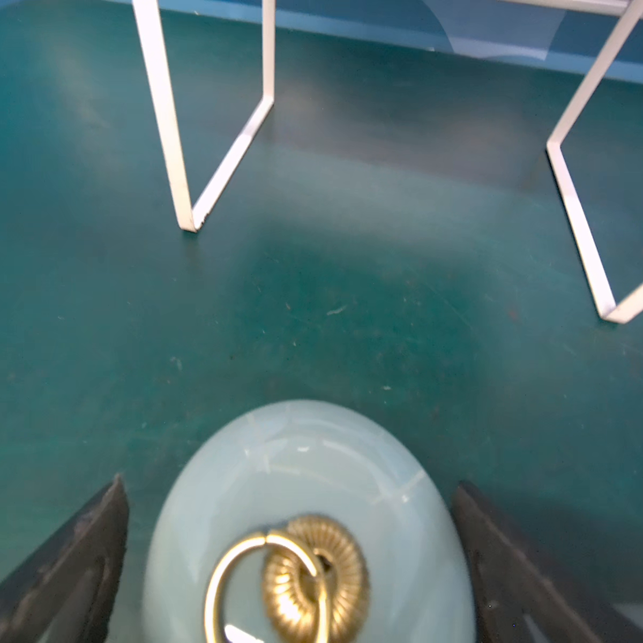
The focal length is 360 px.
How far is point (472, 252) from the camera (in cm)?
27.5
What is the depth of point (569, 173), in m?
0.342
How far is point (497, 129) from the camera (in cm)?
38.9
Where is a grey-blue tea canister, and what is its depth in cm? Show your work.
Location: (301, 474)
Edge pixels: (157, 521), (451, 521)
Apparent size = 451 − 157 = 294 px
Actual size ≈ 6.7 cm
Depth = focal length × actual size ÷ apparent size = 360 × 6.7 ÷ 294 = 8.2 cm
